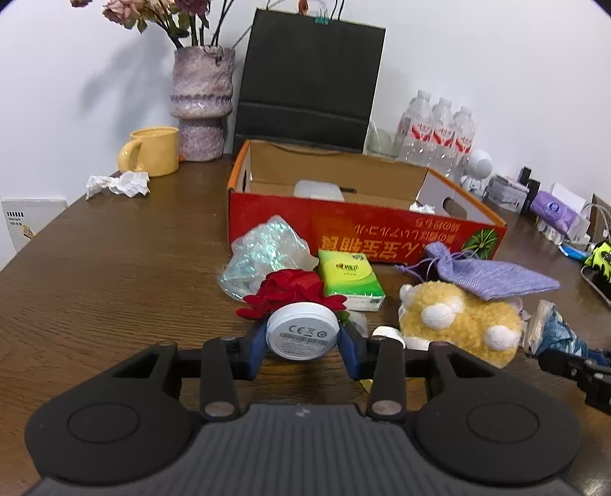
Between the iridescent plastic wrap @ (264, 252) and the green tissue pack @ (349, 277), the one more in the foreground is the iridescent plastic wrap.
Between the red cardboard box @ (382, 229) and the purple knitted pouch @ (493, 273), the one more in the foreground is the purple knitted pouch.
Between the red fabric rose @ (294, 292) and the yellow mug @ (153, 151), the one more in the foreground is the red fabric rose.
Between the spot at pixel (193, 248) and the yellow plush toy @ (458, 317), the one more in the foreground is the yellow plush toy @ (458, 317).
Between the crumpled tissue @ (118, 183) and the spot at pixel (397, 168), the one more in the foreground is the crumpled tissue @ (118, 183).
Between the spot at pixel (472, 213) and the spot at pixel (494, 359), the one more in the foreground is the spot at pixel (494, 359).
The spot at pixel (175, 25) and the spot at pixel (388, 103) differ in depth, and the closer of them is the spot at pixel (175, 25).
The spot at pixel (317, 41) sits 42.6 cm from the camera.
